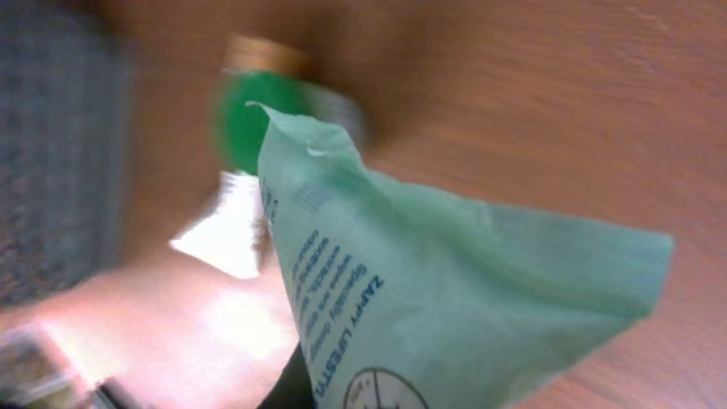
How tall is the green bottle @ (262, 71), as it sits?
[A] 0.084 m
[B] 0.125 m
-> A
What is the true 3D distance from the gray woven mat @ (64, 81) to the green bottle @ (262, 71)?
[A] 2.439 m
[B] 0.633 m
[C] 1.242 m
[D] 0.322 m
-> D
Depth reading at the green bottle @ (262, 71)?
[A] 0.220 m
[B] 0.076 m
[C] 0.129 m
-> A
